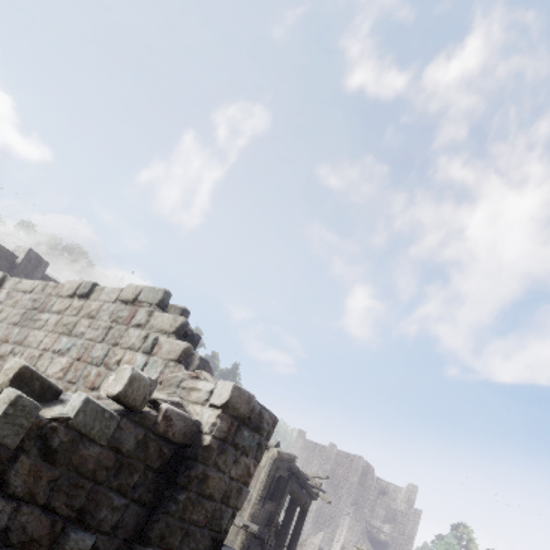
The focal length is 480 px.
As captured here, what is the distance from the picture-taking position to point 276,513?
16.9 meters

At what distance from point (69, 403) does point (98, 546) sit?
1671 mm

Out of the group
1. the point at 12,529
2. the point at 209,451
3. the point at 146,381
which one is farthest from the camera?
the point at 209,451

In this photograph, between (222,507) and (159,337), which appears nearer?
(222,507)

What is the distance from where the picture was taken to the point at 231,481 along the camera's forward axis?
20.5ft

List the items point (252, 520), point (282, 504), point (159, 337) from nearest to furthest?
point (159, 337), point (252, 520), point (282, 504)

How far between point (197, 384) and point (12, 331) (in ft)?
18.8

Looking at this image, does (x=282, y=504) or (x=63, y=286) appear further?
(x=282, y=504)

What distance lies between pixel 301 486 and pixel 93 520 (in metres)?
16.2

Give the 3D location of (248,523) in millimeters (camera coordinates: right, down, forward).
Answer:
(-905, 8317, 14862)

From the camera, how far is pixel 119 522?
16.9ft

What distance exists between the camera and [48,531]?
14.8 ft

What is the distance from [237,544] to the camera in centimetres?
1459

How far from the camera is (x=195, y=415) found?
20.4 ft

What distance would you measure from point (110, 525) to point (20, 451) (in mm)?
1484

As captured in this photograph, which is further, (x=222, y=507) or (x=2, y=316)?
(x=2, y=316)

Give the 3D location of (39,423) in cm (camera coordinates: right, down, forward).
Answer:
(-227, 146, 446)

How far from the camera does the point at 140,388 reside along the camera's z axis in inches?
209

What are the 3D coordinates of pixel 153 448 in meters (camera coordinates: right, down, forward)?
(-1.47, 2.13, 5.54)

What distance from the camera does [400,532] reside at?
62848mm

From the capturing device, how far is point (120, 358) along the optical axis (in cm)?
802

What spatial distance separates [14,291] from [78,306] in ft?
9.05

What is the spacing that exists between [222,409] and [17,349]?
572 centimetres
